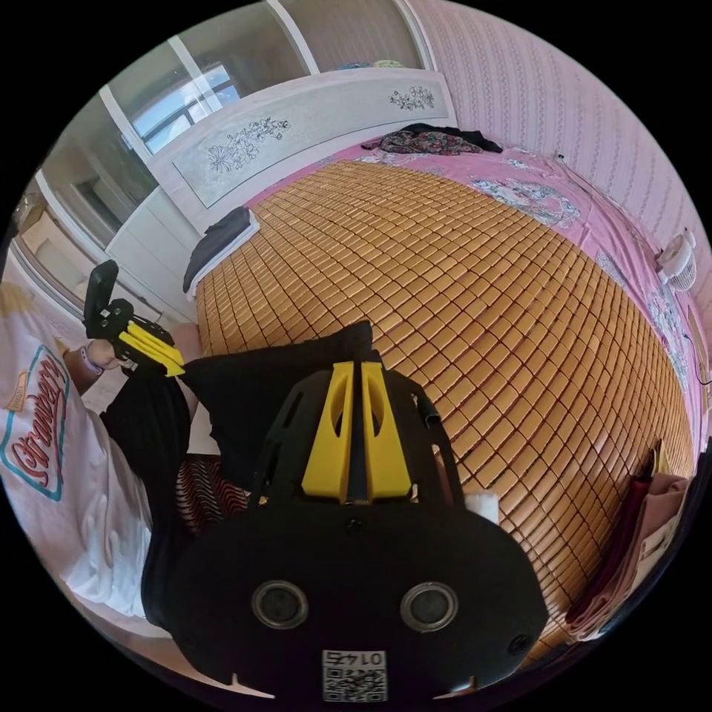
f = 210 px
Question: I'd like the distance from the camera to point (470, 211). I need it in centimeters. A rough figure will do. Tell me briefly.
Answer: 36 centimetres from the camera.

Question: How much more distant from the viewpoint is point (212, 491) than point (297, 460)? I need it in centimeters. A rough figure will do. Tell me briefly.
Answer: About 28 centimetres further away.

Question: How much more remote from the camera is point (274, 183) than point (205, 470)? I need it in centimeters. A rough figure will do. Tell me briefly.
Answer: Roughly 37 centimetres.

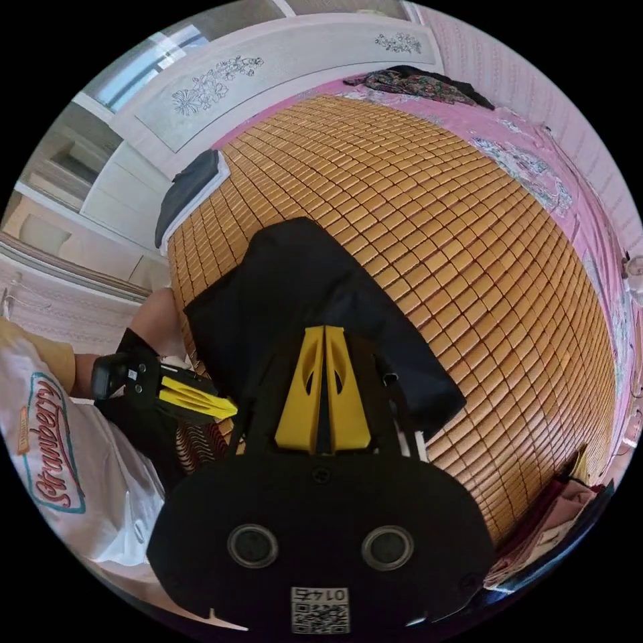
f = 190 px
Question: I'd like the distance from the camera to point (361, 201). I need it in centimeters. A rough figure will do. Tell me briefly.
Answer: 27 centimetres from the camera.

Question: How much more remote from the camera is point (217, 248) than point (450, 216)? I need it in centimeters. A rough figure will do. Tell me briefly.
Answer: Roughly 11 centimetres.

